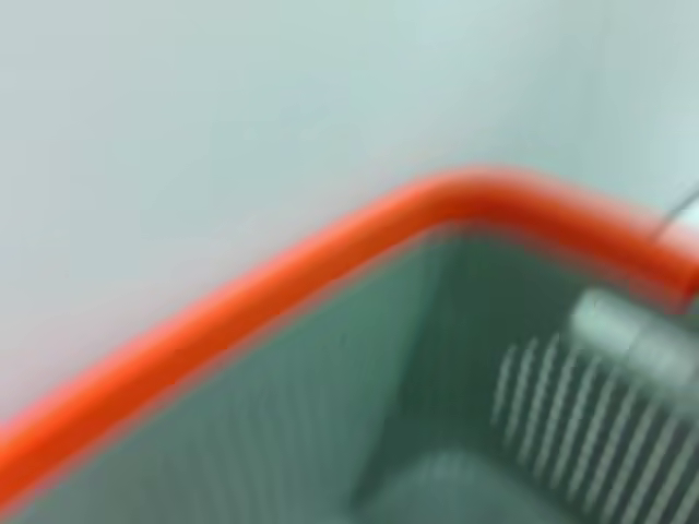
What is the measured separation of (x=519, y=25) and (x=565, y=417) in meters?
0.190

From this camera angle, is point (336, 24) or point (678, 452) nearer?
point (336, 24)

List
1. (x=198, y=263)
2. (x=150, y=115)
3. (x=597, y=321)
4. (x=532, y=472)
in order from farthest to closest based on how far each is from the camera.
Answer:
(x=532, y=472) > (x=597, y=321) > (x=198, y=263) > (x=150, y=115)

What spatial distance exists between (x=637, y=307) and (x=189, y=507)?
204 millimetres

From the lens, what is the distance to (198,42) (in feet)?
0.690

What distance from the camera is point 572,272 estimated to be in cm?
28.6

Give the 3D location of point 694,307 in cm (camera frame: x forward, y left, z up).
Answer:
(25.5, -13.4, -1.6)

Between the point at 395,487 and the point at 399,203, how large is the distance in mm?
188

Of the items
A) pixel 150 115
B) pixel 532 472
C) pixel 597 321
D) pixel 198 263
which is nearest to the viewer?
pixel 150 115

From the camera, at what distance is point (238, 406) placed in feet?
0.899

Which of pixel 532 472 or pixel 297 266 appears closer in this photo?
pixel 297 266

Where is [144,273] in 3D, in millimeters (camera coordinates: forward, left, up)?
(241, 71, -3)

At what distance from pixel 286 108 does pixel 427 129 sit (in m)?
0.080

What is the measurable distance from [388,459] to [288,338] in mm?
145

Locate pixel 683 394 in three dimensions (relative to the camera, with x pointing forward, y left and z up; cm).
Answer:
(28.2, -14.3, -5.4)

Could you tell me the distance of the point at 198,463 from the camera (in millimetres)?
275

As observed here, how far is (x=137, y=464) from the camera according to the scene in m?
0.254

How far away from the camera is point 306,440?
1.049 ft

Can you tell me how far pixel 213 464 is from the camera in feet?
0.926

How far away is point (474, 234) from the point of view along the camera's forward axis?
302mm

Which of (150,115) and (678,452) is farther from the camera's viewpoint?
(678,452)

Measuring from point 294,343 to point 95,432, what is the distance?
8.3 cm

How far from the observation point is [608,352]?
29.8cm
